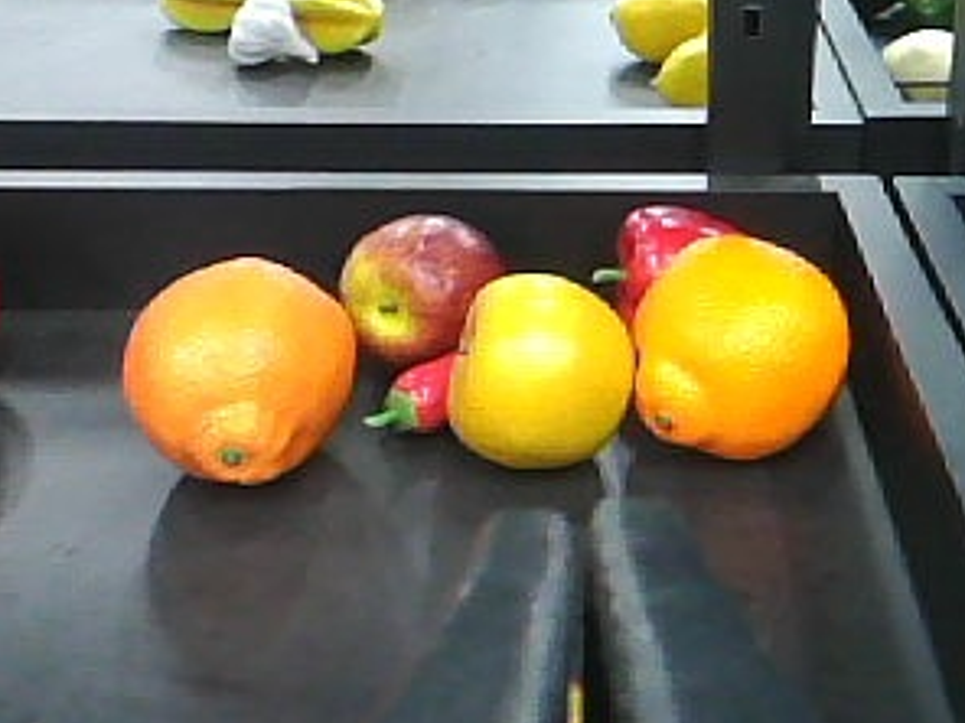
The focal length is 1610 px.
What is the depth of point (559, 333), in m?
0.665
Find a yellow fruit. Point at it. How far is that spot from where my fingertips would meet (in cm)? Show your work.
Where the fingertips would meet: at (584, 614), depth ≈ 12.0 cm
Yellow fruit: at (539, 369), depth ≈ 65.7 cm
Forward = object depth - fingertip depth = 65.7 - 12.0 = 53.7 cm
Right of the fingertips ≈ -1.7 cm
Down from the fingertips ≈ 3.4 cm
Total distance = √(forward² + right² + down²) = √(53.7² + (-1.7)² + 3.4²) = 53.8 cm
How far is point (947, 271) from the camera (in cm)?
72.9
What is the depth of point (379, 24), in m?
1.284
